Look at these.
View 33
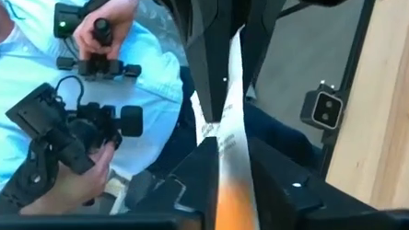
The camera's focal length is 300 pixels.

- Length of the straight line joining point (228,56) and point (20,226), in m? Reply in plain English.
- Between point (228,56) and point (20,226), the distance is 0.099 meters.
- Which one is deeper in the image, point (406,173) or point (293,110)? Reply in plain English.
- Measured from the camera, the farther of point (293,110) and point (406,173) is point (293,110).
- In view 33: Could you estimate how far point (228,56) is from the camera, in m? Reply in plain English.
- The camera is separated from point (228,56) by 0.121 meters.
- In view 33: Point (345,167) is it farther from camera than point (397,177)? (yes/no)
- Yes
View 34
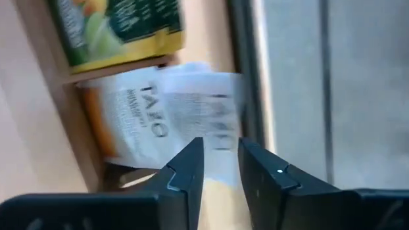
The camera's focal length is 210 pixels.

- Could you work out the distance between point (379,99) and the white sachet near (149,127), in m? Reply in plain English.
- From point (379,99) to the white sachet near (149,127) it is 0.400 meters.
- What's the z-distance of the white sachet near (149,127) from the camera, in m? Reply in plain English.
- The camera is separated from the white sachet near (149,127) by 0.131 meters.
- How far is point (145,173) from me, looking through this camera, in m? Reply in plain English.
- The camera is separated from point (145,173) by 0.153 meters.
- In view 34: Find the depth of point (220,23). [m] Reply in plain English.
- The estimated depth of point (220,23) from the camera is 0.200 meters.
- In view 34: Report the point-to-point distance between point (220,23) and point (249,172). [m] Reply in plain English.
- The distance from point (220,23) to point (249,172) is 0.156 meters.
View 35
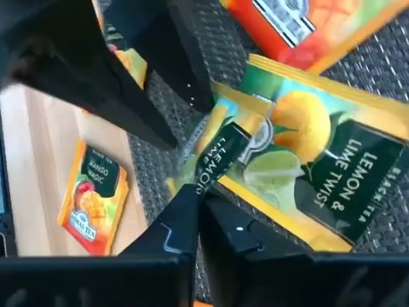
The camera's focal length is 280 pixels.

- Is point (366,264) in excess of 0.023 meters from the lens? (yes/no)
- Yes
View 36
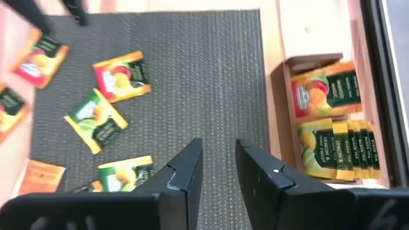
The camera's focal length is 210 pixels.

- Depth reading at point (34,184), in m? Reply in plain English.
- By my estimate, point (34,184) is 0.292 meters from the camera.
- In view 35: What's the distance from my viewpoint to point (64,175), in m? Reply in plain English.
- The distance between the lens and point (64,175) is 0.226 meters.
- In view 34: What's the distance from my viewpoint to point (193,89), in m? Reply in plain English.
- Relative to the camera, point (193,89) sits at a depth of 0.116 meters.
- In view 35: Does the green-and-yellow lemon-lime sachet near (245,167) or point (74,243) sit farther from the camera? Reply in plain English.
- Of the green-and-yellow lemon-lime sachet near (245,167) and point (74,243), the camera is farther from point (74,243).
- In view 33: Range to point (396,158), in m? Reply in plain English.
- Looking through the camera, point (396,158) is about 0.334 meters away.
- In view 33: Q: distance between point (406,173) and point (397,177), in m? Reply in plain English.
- The direct distance between point (406,173) and point (397,177) works out to 0.010 meters.
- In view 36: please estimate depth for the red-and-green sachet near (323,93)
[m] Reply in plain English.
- The red-and-green sachet near (323,93) sits 0.273 meters from the camera.
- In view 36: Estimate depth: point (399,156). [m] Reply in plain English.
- Looking through the camera, point (399,156) is about 0.291 meters away.
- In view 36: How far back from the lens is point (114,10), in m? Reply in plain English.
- Measured from the camera, point (114,10) is 0.336 meters away.
